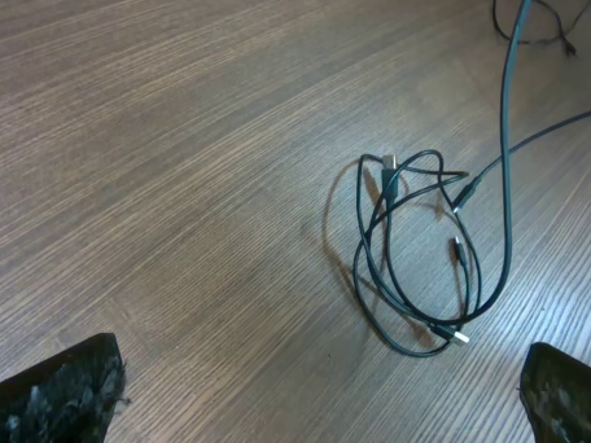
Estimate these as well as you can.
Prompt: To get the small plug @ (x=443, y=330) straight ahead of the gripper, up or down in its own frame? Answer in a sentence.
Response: To aim directly at the small plug @ (x=443, y=330), the end effector must shift, in its own frame, down.

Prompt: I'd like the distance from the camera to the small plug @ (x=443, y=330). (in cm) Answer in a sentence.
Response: The camera is separated from the small plug @ (x=443, y=330) by 36.8 centimetres.

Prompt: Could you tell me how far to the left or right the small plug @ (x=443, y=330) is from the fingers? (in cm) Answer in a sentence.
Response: For the fingers to line up with the small plug @ (x=443, y=330), the hand should shift 10.2 centimetres to the right.

